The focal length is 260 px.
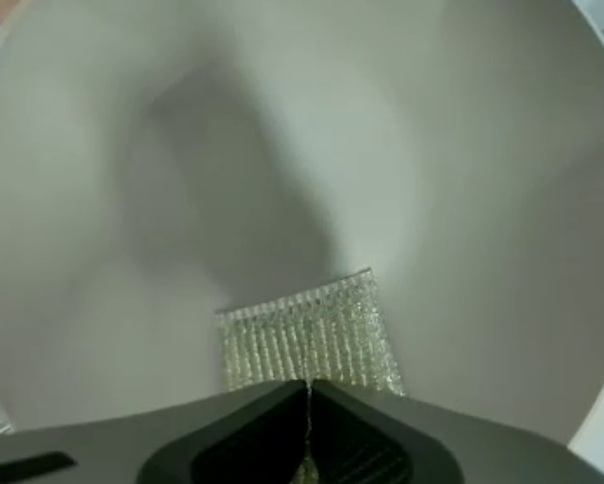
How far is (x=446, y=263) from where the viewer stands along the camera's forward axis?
0.472ft

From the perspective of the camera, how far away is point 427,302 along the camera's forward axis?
0.143 metres

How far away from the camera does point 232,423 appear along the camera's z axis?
0.220 feet

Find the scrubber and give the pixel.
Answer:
(308, 331)

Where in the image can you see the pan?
(335,79)

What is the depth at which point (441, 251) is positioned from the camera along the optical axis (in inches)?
5.69

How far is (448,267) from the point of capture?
0.471ft

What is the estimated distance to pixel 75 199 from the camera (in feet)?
0.587

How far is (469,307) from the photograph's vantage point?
0.459ft

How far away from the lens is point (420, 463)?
0.046 m
